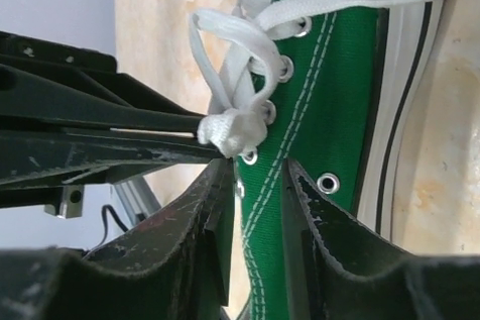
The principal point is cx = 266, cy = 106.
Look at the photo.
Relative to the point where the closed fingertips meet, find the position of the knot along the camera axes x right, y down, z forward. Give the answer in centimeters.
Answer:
-0.7, -1.3, -0.4
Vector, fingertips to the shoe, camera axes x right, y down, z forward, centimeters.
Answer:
2.1, -2.9, 0.1
